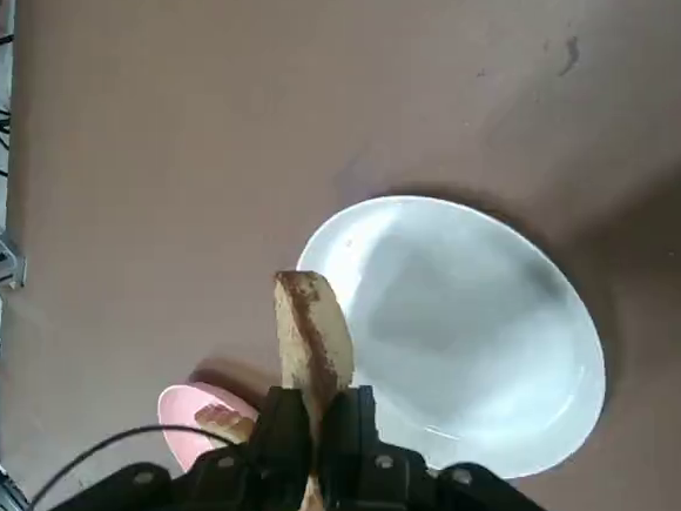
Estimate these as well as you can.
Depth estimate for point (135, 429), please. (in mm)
596 mm
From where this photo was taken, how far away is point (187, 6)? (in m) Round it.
0.28 m
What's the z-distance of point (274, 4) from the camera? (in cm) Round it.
24 cm
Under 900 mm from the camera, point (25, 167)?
Yes
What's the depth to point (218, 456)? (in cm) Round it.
10 cm
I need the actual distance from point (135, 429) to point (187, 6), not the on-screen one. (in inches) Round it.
21 in
